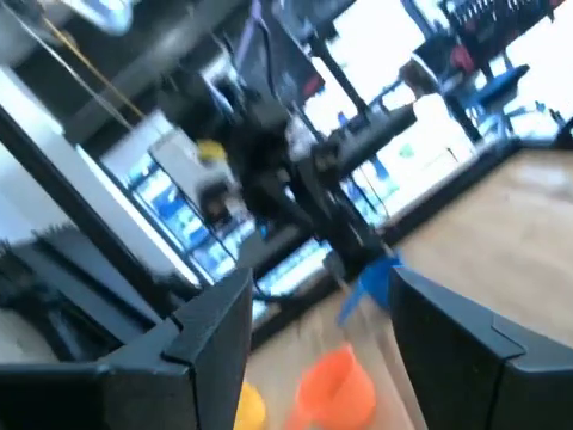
the point at [134, 30] z distance from camera: 315 cm
est. distance the point at [458, 57] to the point at [66, 130]: 312 cm
range offset the point at [66, 130] behind the point at [416, 198]: 243 cm
